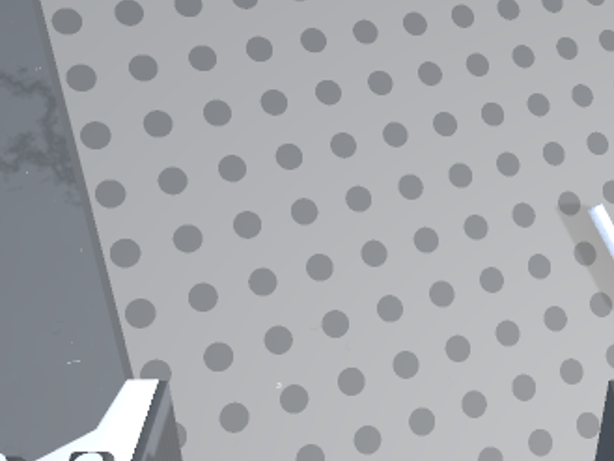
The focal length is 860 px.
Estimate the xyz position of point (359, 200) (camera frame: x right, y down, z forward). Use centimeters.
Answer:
(1.4, -0.8, 22.7)

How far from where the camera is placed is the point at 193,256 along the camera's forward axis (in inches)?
8.54

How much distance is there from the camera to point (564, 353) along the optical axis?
23.0 cm

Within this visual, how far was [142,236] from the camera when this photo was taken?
0.708 feet

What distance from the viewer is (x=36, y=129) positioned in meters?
1.125

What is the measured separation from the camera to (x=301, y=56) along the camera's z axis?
0.232 meters

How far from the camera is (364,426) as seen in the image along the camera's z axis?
216mm

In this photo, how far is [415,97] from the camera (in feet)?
0.774

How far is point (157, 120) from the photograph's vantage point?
22.2 centimetres

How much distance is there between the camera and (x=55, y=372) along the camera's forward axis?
1075 mm
